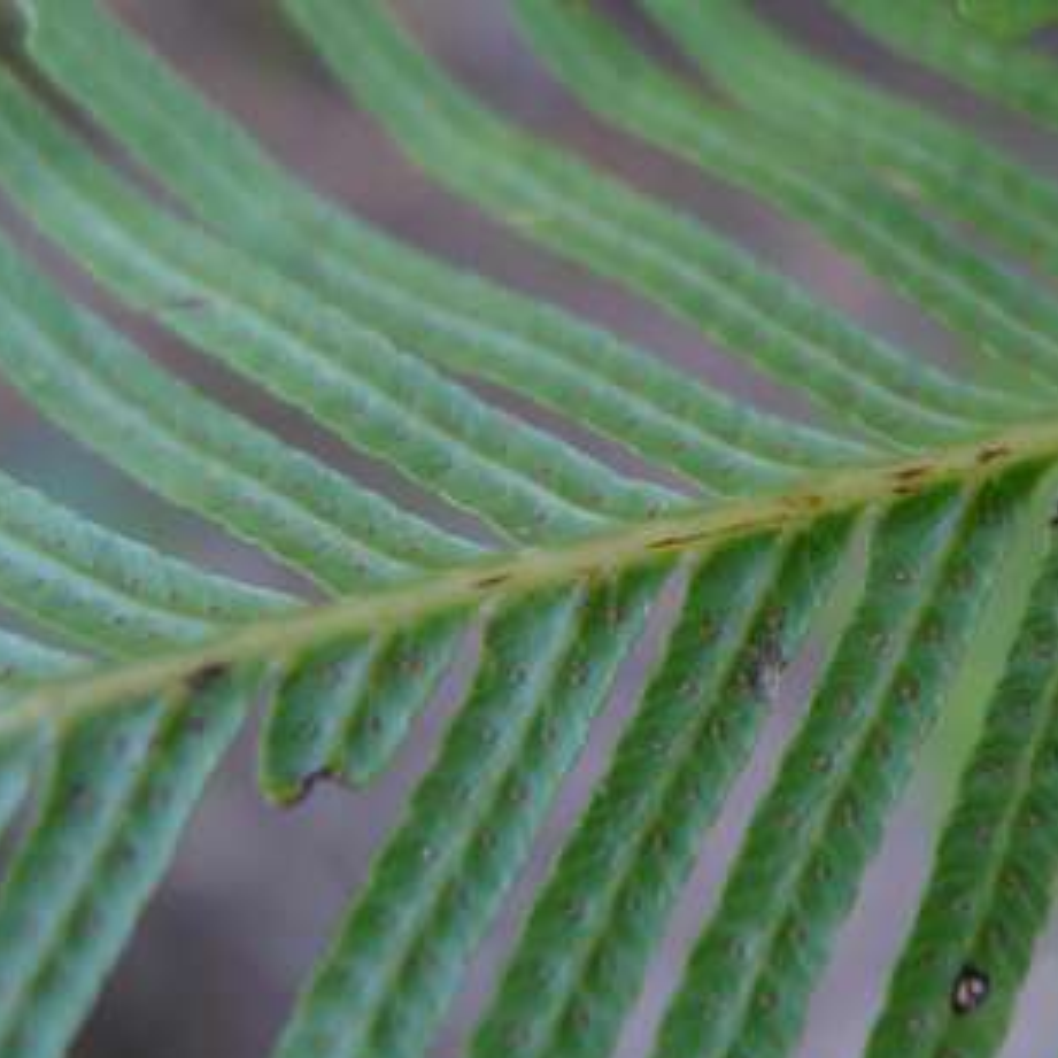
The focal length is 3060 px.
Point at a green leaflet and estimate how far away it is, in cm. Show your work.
Pixel: (353, 708)
Endpoints: (263, 784), (460, 615)
Span in the image = sqrt((460 - 263)**2 + (784 - 615)**2) = 260 px
Real span ~ 1.3 cm
Depth = focal length * real span / span in the image = 3060 * 1.3 / 260 = 15.3 cm
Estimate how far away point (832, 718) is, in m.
0.16
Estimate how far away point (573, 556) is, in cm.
15.7
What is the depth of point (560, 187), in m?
0.17
